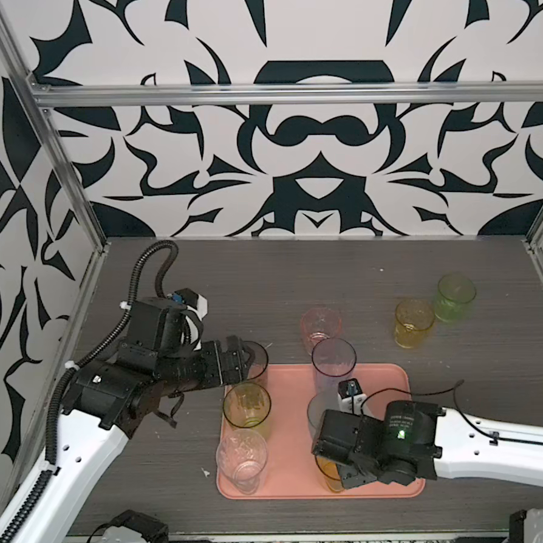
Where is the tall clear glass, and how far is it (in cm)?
(242, 461), 85.0 cm
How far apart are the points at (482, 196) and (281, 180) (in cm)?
52.1
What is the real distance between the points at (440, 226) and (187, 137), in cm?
70.2
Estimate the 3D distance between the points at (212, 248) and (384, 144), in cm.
52.2
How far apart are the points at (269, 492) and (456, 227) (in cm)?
84.7
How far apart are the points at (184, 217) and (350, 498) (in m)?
0.800
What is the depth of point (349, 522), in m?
0.805
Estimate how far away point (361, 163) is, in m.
1.115
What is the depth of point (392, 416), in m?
0.529
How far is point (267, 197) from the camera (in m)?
1.190
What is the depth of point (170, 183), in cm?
116.2
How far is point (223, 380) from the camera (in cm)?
64.1
